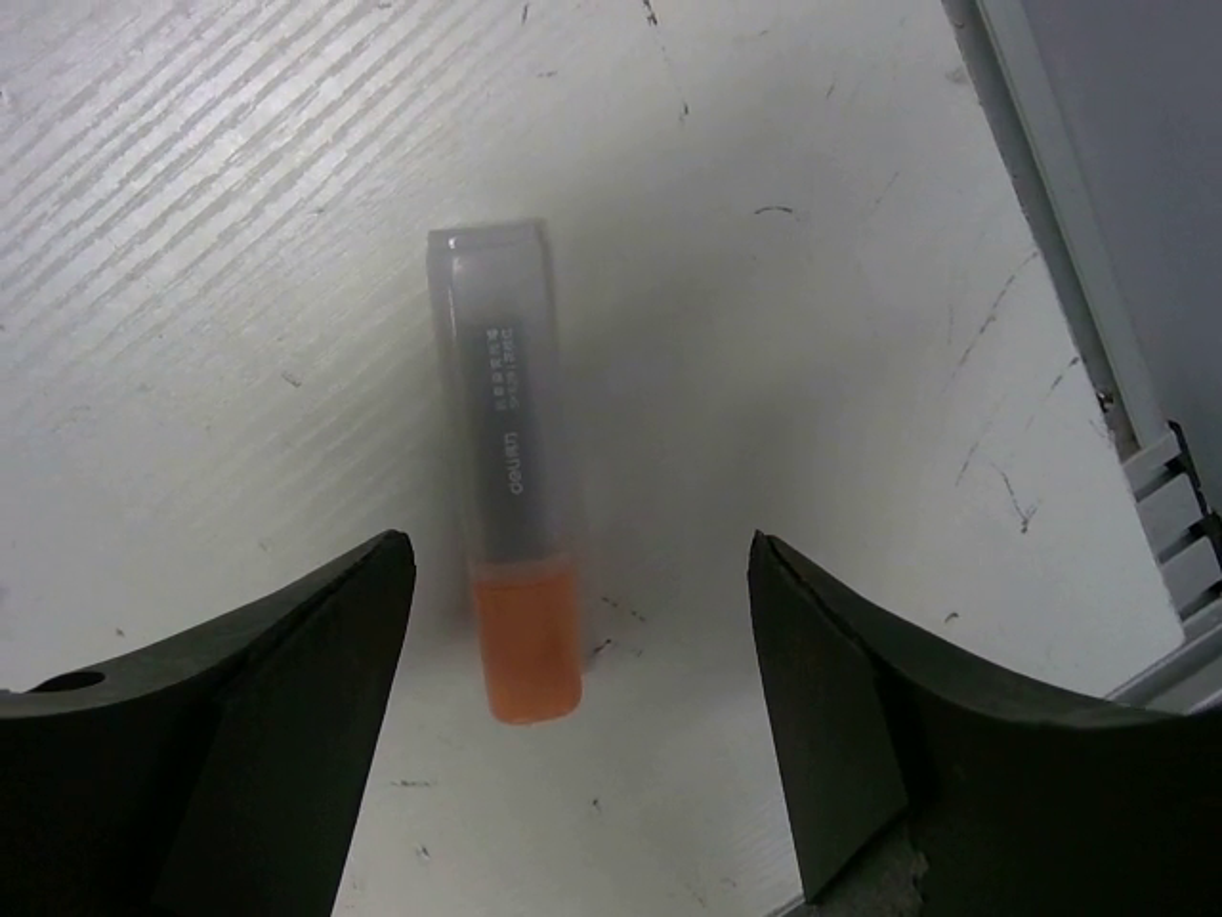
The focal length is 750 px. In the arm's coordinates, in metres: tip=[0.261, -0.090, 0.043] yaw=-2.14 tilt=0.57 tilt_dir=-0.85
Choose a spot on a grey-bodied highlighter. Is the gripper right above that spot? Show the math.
Grey-bodied highlighter: at (506, 553)
Where the gripper would land: (566, 507)
Error right in the picture: about -0.014 m
Error up in the picture: about -0.009 m
Picture right, in the arm's axes = (cos(yaw), sin(yaw)) = (cos(-2.14), sin(-2.14)) = (-0.539, -0.842)
Picture up, in the arm's axes = (-sin(yaw), cos(yaw)) = (0.842, -0.539)
Move = error right * picture right + error up * picture up = -0.014 * (-0.539, -0.842) + (-0.009) * (0.842, -0.539) = (0.000, 0.017) m
New position = tip + move = (0.261, -0.090) + (0.000, 0.017) = (0.261, -0.073) m
Length of the move = sqrt(0.000^2 + 0.017^2) = 0.017 m
Lined up (within 0.02 m)? 0.017 < 0.02, so yes
